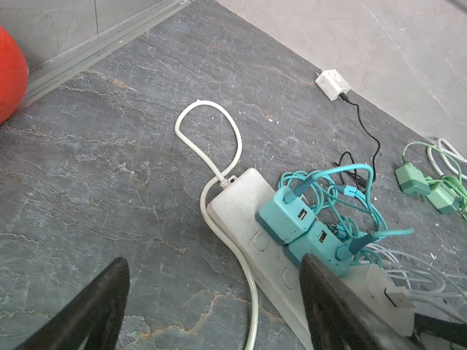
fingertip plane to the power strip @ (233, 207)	117 millimeters
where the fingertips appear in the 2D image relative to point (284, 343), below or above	above
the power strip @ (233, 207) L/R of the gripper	right
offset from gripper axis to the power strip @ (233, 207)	right: 21 millimeters, down: 67 millimeters
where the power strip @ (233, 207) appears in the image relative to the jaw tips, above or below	above
